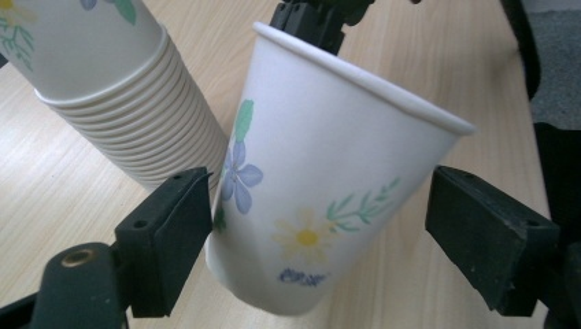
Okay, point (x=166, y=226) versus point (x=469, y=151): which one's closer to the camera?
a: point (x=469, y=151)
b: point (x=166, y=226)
b
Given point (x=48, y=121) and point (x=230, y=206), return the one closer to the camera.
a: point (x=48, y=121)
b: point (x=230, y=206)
b
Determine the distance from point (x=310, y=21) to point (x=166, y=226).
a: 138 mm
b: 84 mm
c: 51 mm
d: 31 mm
b
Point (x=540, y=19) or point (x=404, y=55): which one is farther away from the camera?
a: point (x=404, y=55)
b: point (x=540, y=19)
b
